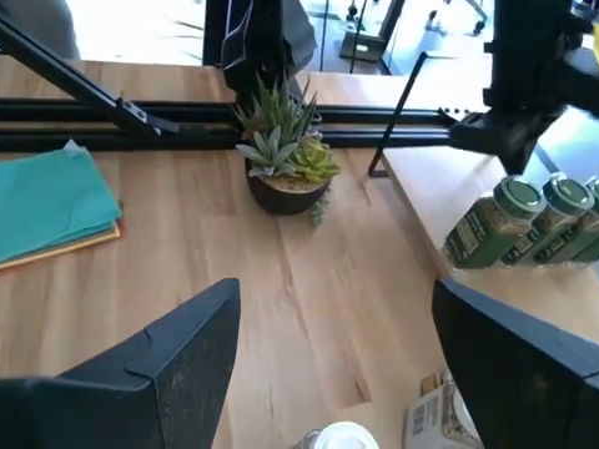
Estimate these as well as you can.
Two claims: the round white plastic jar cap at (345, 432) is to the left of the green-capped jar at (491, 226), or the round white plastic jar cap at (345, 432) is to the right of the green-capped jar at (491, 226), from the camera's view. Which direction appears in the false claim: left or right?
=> right
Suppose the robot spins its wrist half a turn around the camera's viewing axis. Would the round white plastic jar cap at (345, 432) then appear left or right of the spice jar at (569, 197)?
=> right
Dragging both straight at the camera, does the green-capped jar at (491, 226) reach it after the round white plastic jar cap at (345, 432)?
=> yes
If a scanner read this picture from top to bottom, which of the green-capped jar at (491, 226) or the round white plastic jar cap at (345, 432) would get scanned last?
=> the round white plastic jar cap
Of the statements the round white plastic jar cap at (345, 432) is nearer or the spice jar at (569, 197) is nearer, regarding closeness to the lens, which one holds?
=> the round white plastic jar cap is nearer
